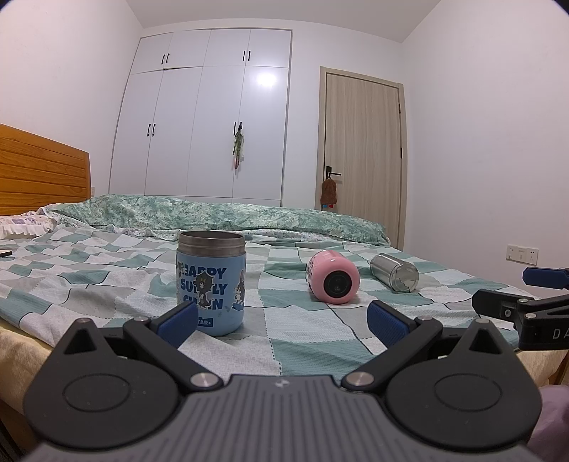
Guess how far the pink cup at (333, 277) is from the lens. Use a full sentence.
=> From where the picture was taken, the pink cup at (333, 277) is about 416 mm away.
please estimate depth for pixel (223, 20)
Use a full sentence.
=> Pixel (223, 20) is at a depth of 2179 mm.
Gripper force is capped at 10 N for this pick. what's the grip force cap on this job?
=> 10 N
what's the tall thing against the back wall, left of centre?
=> a white wardrobe
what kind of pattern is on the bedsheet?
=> green and white checks
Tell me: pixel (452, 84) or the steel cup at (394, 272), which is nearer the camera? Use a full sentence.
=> Looking at pixel (452, 84) and the steel cup at (394, 272), what sits nearer the lens is the steel cup at (394, 272).
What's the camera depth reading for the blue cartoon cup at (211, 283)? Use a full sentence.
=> In camera coordinates, the blue cartoon cup at (211, 283) has a depth of 268 mm.
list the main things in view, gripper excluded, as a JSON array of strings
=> ["blue cup", "pink cup", "grey cup", "bed", "wardrobe", "wooden door", "wall socket"]
